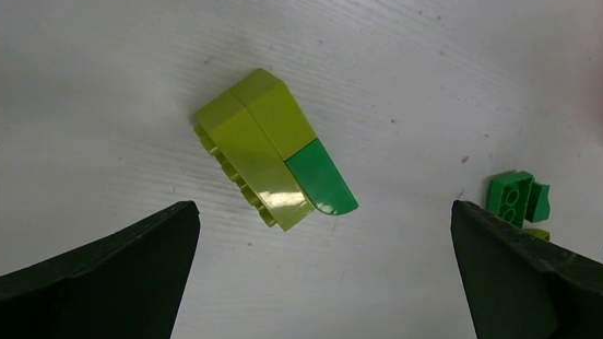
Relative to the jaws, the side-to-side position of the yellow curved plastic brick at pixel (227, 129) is 1.6 inches left.
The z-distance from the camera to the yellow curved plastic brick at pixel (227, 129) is 6.9 inches.
